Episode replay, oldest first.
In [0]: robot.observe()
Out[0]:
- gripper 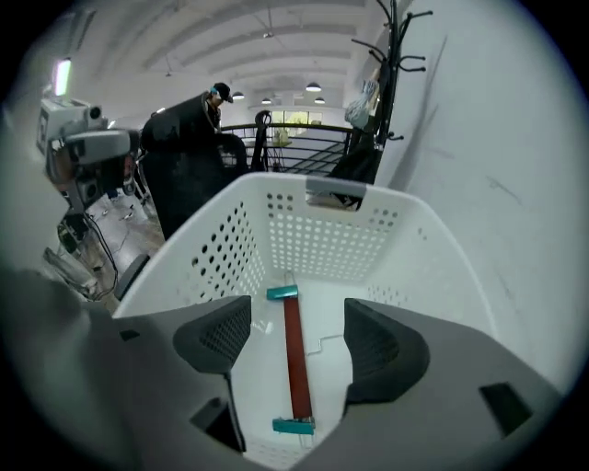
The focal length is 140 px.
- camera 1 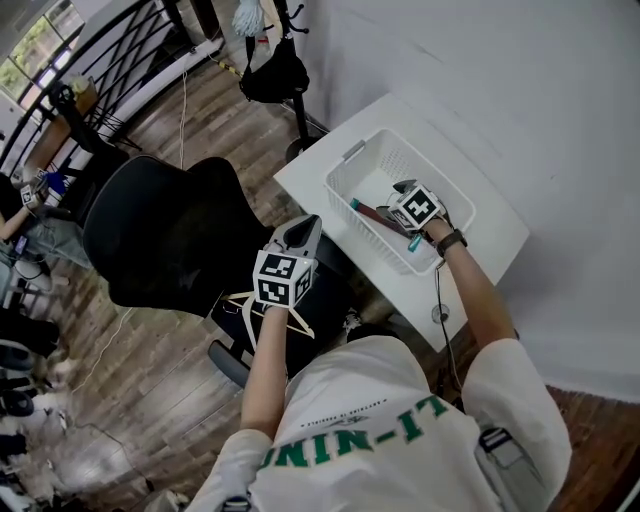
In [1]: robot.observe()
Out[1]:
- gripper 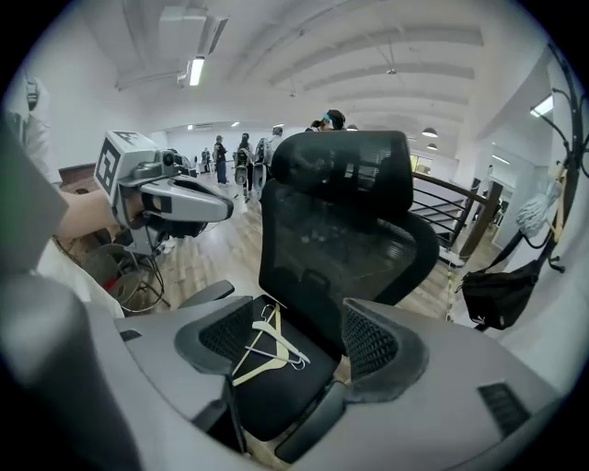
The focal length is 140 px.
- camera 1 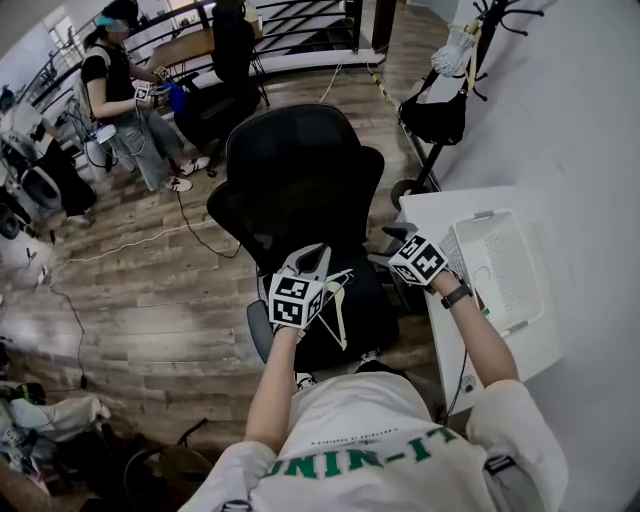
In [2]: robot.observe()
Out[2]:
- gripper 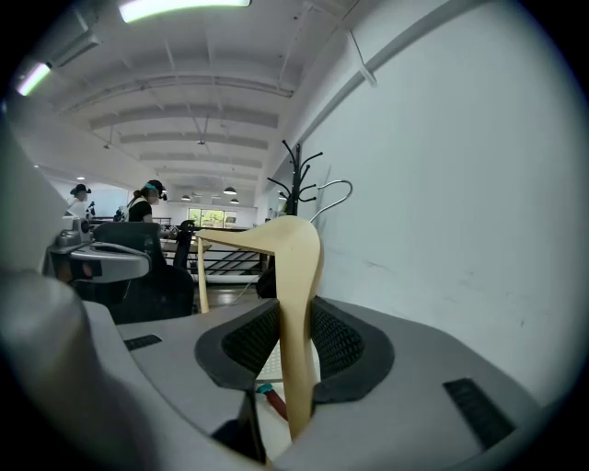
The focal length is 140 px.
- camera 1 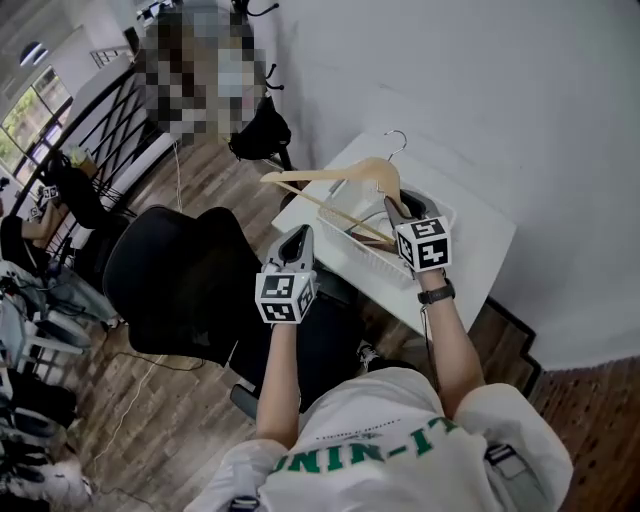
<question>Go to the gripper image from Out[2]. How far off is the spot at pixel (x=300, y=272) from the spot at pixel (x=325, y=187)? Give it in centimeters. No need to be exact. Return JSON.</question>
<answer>{"estimate_cm": 94}</answer>
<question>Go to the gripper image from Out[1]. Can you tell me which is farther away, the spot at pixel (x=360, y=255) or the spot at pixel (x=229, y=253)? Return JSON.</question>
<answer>{"estimate": "spot at pixel (x=229, y=253)"}</answer>
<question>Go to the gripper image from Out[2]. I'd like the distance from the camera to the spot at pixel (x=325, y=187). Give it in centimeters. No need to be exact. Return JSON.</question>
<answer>{"estimate_cm": 97}</answer>
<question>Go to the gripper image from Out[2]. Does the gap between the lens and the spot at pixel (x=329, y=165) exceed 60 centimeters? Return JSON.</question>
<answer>{"estimate": true}</answer>
